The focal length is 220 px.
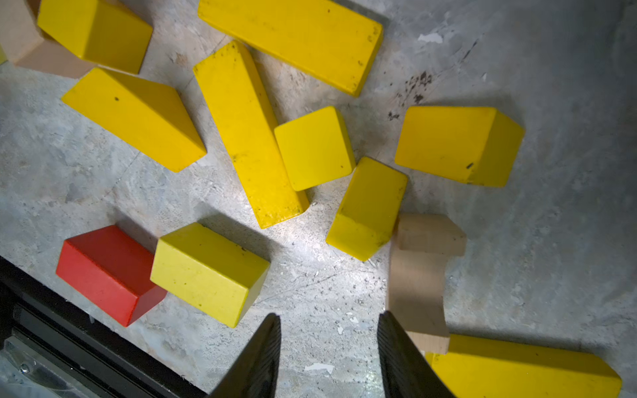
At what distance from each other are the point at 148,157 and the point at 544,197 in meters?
0.236

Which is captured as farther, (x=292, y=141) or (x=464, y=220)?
(x=464, y=220)

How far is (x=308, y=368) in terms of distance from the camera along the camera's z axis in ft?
0.536

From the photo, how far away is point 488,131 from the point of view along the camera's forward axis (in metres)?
0.089

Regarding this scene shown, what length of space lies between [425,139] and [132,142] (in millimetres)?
157

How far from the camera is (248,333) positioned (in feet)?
0.544

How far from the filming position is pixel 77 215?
0.552 feet

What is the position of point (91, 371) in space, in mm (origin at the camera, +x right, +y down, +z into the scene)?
(-208, 146, 201)

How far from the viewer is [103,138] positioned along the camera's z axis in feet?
0.496

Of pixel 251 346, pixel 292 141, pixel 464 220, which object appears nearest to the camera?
pixel 251 346

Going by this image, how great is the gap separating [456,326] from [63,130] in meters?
0.288

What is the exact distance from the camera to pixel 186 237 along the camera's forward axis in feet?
0.442

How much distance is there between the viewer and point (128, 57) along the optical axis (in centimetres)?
12.8

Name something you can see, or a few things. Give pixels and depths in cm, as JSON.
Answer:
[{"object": "table", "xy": [551, 241], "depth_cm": 12.0}]

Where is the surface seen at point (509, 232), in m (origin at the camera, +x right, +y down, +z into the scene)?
(0.103, 0.018, 0.123)

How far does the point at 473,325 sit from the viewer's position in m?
0.137

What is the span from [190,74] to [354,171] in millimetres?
112
